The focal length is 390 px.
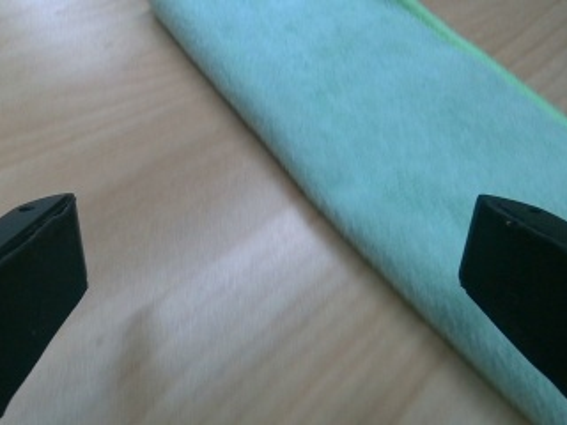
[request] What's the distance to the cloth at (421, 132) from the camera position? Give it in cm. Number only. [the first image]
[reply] 17.7
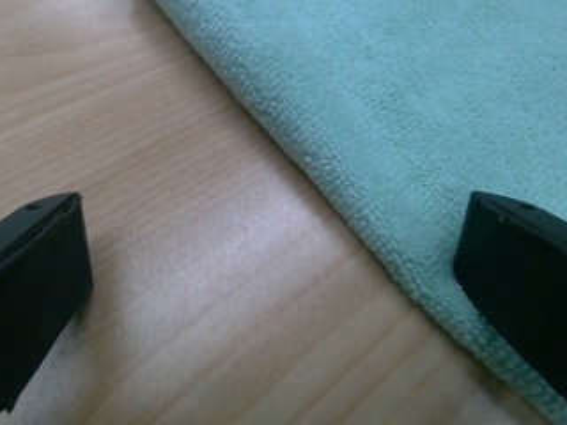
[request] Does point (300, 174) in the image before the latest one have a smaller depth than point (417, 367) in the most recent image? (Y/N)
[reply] N
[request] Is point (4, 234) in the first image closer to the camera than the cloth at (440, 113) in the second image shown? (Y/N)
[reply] Y
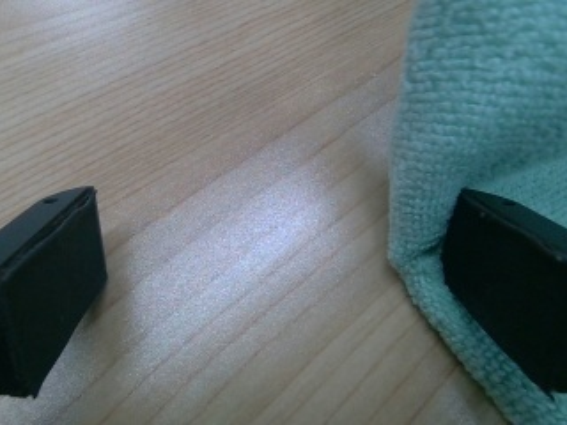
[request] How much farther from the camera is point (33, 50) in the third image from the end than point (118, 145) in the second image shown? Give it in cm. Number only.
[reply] 6.6
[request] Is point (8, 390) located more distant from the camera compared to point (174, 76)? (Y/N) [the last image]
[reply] N
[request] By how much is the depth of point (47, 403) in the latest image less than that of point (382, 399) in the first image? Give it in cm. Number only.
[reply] 4.2
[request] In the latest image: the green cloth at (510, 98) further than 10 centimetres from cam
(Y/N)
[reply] N
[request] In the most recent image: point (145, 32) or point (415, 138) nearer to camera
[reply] point (415, 138)
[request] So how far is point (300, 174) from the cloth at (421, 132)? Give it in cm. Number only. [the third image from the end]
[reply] 6.1
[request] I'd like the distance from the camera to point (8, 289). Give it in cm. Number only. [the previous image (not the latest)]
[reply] 5.7
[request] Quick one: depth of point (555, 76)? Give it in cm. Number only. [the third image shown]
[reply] 7.6
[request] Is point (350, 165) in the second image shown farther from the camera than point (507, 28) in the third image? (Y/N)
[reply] Y
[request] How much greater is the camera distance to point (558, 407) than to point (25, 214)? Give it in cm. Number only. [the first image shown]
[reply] 3.8
